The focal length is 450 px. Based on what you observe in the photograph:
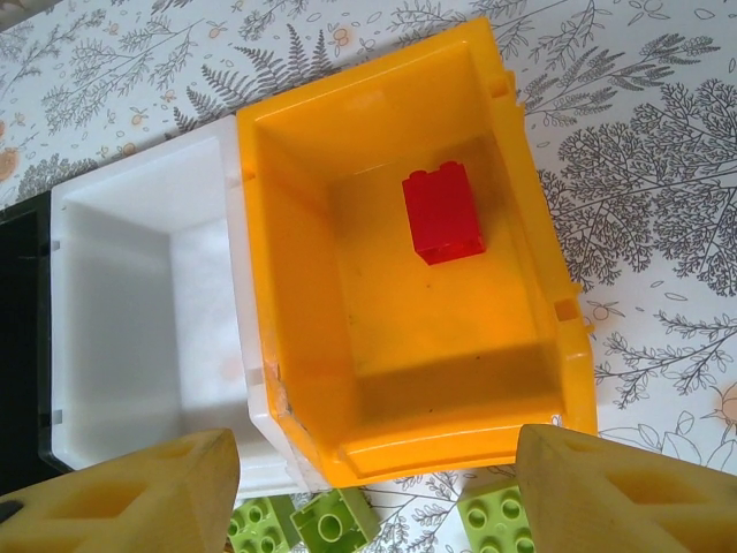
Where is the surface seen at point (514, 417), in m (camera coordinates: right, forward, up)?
(0.058, 0.183, -0.058)

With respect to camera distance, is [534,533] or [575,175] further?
[575,175]

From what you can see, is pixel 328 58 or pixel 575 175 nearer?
pixel 575 175

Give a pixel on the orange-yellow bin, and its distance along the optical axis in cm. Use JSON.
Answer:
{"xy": [302, 300], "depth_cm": 20.9}

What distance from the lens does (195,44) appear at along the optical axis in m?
0.34

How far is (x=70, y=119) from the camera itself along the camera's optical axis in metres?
0.37

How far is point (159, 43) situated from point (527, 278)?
334 mm

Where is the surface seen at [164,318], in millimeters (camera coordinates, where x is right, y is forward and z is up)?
(-134, 288, -27)

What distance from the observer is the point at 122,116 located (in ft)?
1.15

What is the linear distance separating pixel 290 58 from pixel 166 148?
5.06 inches

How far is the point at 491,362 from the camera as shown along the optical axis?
0.23 m

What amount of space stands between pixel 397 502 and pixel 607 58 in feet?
0.85

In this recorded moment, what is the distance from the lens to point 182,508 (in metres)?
0.07

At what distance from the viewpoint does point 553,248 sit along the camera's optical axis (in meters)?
0.16

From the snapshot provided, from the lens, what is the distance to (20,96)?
15.68 inches

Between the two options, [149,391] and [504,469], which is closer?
[504,469]

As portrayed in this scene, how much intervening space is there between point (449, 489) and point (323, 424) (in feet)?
0.26

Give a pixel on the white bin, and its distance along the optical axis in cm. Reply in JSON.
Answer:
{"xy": [127, 323], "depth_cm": 25.9}

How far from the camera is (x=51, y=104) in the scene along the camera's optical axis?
1.255 ft
